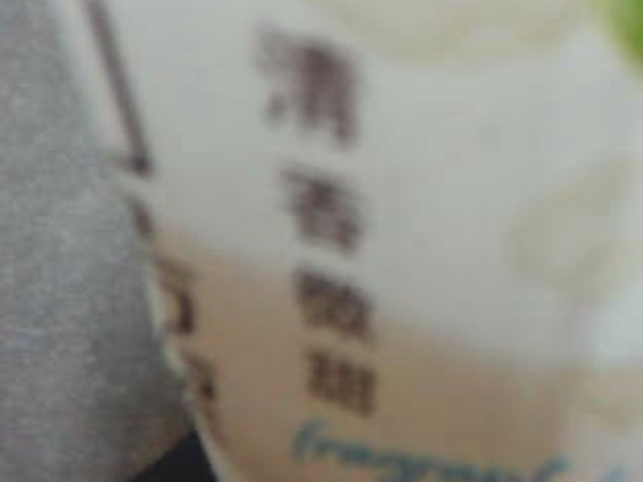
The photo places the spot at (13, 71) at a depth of 28 cm.
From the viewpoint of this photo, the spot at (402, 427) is 6 cm away.
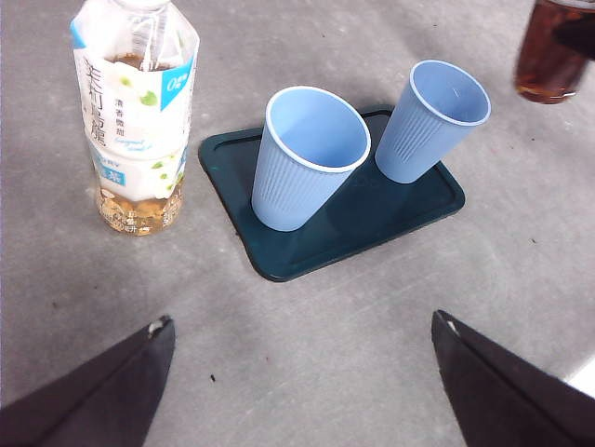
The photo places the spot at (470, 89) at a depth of 42 cm.
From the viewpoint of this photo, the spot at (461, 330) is 11 cm away.
